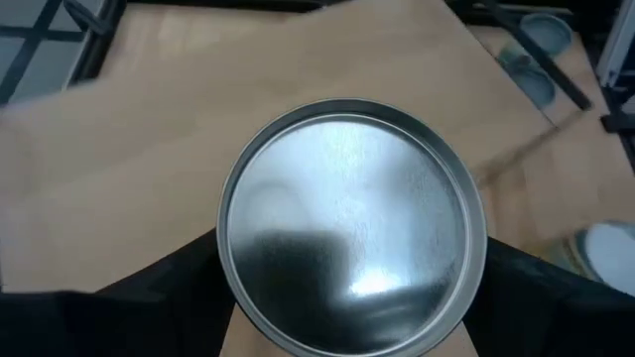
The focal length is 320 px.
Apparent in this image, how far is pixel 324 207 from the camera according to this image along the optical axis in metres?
0.088

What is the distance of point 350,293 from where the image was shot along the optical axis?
8.1 cm

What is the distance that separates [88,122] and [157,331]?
0.801 feet

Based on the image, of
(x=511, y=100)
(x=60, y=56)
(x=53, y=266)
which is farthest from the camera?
(x=60, y=56)

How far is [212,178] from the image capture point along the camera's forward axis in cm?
22.6

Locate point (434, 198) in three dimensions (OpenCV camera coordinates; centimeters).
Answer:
(3.2, 0.5, 8.9)

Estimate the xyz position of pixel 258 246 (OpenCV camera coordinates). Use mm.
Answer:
(-16, 17, 83)

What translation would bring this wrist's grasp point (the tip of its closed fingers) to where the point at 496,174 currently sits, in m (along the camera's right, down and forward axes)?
(0.214, -0.029, 0.296)

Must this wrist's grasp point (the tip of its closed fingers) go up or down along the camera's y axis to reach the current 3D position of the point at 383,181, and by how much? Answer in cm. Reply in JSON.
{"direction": "up", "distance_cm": 1.9}

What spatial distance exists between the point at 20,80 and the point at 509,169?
2054 mm

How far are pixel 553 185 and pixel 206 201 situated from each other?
16.34 inches

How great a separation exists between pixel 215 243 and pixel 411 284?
0.052 metres

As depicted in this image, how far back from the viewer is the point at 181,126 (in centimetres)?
24.2

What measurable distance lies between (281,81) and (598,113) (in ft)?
1.537

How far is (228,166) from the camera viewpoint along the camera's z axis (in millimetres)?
231

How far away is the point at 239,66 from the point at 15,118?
17.0cm

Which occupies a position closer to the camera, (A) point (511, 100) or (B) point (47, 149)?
(B) point (47, 149)

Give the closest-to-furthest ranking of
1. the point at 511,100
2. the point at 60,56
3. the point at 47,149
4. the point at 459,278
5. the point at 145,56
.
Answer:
1. the point at 459,278
2. the point at 47,149
3. the point at 511,100
4. the point at 145,56
5. the point at 60,56

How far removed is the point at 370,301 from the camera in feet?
0.262

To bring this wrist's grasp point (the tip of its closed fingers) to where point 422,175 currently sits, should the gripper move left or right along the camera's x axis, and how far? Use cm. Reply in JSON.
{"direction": "right", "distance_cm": 1.9}

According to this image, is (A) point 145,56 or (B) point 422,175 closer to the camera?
(B) point 422,175

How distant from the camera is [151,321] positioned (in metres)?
0.053

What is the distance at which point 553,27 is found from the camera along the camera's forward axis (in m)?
0.401

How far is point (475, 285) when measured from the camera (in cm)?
7.8

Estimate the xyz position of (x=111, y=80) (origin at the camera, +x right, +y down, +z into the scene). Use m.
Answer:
(-0.166, -0.081, 0.255)

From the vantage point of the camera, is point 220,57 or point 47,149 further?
point 220,57

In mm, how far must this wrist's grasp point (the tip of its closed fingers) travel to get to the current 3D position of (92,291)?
177
